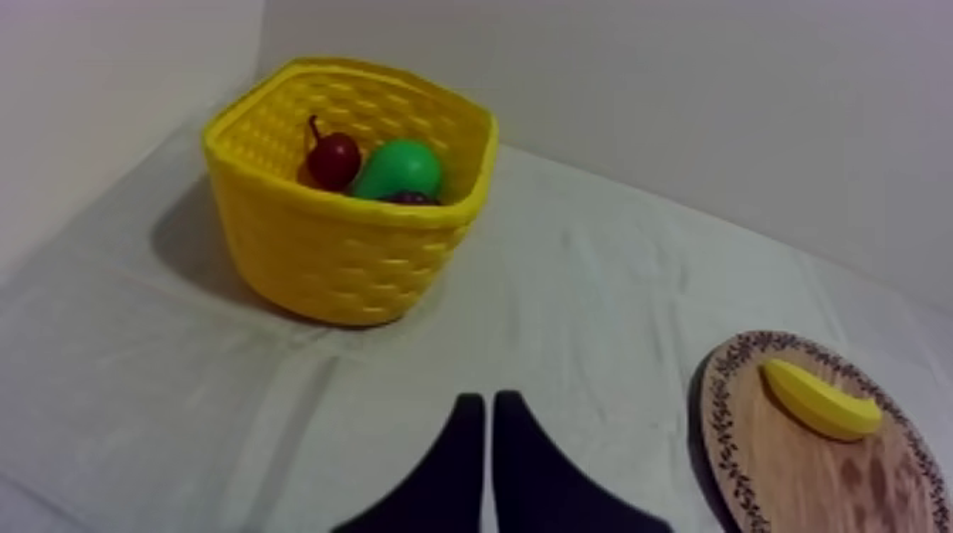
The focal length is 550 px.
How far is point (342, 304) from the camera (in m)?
0.329
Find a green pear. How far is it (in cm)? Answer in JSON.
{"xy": [402, 167], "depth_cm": 41.7}
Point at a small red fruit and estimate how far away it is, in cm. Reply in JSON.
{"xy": [335, 160], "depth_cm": 43.9}
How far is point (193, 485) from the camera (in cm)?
24.0
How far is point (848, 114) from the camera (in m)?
0.567
